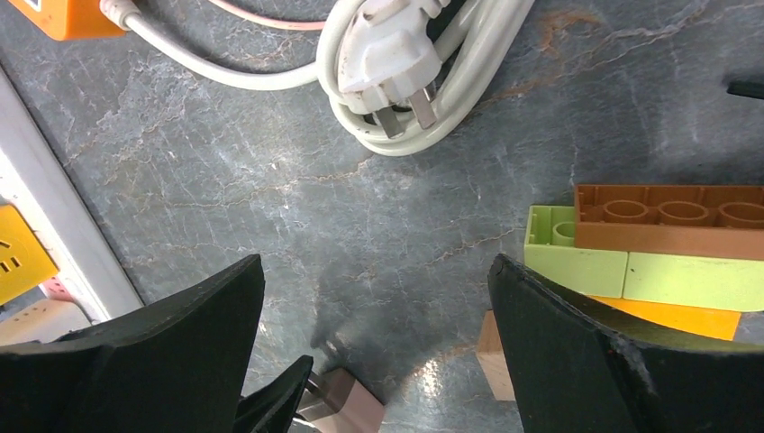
Q: With columns numbered from the right edge, is the column shift that would bring the white power strip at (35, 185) to the centre positive or negative?
A: Negative.
Q: Flicking between left and right images of a stereo camera here, which would appear to jump more: the white power strip or the orange socket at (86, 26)?
A: The orange socket.
Q: When painting this scene from back to front, would the orange socket be painted before the white power strip?
A: No.
Q: Which border of the image, left or right, is nearer to the white power strip?
A: Left.
Q: Suppose a robot must pull the orange socket, not push it, so it ends up further off-centre in the image. Which side of the orange socket should the gripper hold, left or right?
A: Left.
Q: Turning the camera which way, right or left, would succeed in moving the orange socket toward the centre of the frame?
A: Left.
